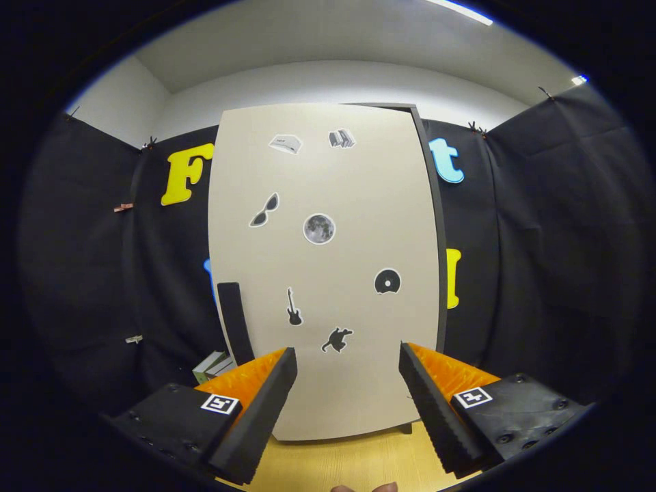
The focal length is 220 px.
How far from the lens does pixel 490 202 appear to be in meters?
0.77

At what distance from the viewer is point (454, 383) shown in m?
0.07

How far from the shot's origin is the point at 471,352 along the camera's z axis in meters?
0.75

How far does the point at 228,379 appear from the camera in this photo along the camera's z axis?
9.1 centimetres

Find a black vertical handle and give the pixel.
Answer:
(235, 322)

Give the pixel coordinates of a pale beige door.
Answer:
(325,266)

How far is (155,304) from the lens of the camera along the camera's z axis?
2.127ft

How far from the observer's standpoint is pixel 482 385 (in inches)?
2.51

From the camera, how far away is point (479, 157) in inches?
30.54
